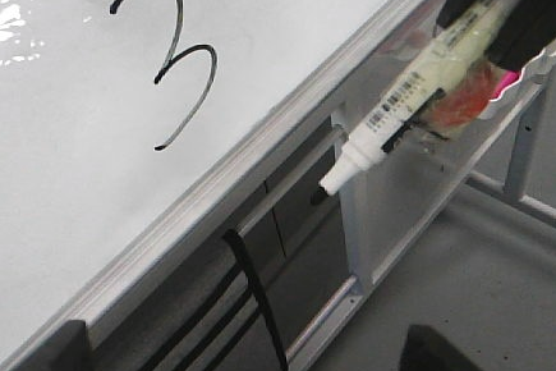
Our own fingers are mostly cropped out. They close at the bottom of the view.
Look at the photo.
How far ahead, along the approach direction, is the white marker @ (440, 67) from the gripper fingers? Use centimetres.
10 cm.
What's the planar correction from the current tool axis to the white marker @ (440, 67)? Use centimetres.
Right 6 cm, up 4 cm.
